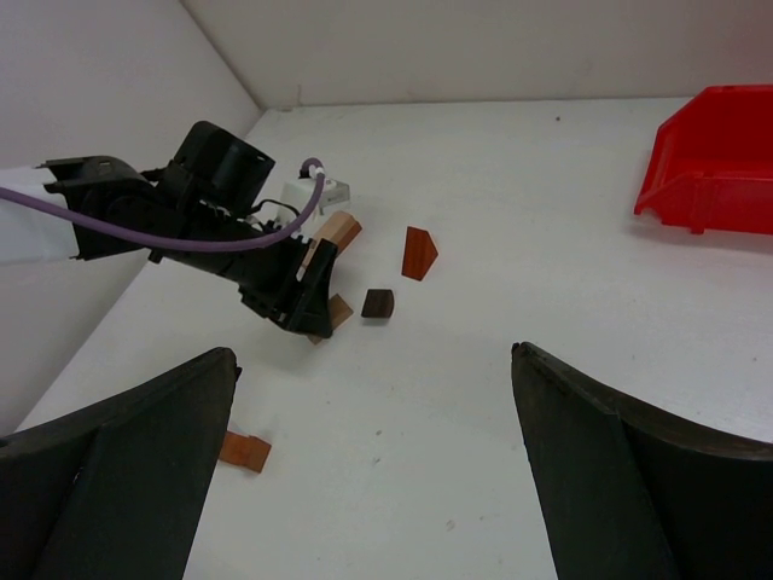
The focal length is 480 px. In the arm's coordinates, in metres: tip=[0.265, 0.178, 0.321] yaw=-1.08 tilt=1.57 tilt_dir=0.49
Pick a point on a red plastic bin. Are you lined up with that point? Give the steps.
Red plastic bin: at (704, 178)
Going straight down, the gripper lands at: (527, 551)
Gap right in the picture ~ 0.209 m
Gap up in the picture ~ 0.243 m
Picture right, in the arm's axes = (cos(yaw), sin(yaw)) = (cos(-1.08), sin(-1.08)) = (0.471, -0.882)
Picture up, in the arm's axes = (-sin(yaw), cos(yaw)) = (0.882, 0.471)
Move = gap right * picture right + gap up * picture up = 0.209 * (0.471, -0.882) + 0.243 * (0.882, 0.471) = (0.313, -0.070) m
Target = tip + move = (0.265, 0.178) + (0.313, -0.070) = (0.578, 0.108) m
Length of the move = sqrt(0.313**2 + (-0.070)**2) = 0.321 m
Lined up (within 0.02 m)? 0.321 >= 0.02, so no
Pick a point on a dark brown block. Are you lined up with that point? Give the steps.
Dark brown block: at (419, 254)
Going straight down, the gripper lands at: (527, 551)
Gap right in the picture ~ -0.058 m
Gap up in the picture ~ 0.302 m
Picture right, in the arm's axes = (cos(yaw), sin(yaw)) = (cos(-1.08), sin(-1.08)) = (0.471, -0.882)
Picture up, in the arm's axes = (-sin(yaw), cos(yaw)) = (0.882, 0.471)
Move = gap right * picture right + gap up * picture up = -0.058 * (0.471, -0.882) + 0.302 * (0.882, 0.471) = (0.239, 0.193) m
Target = tip + move = (0.265, 0.178) + (0.239, 0.193) = (0.504, 0.371) m
Length of the move = sqrt(0.239**2 + 0.193**2) = 0.307 m
Lined up (within 0.02 m)? 0.307 >= 0.02, so no
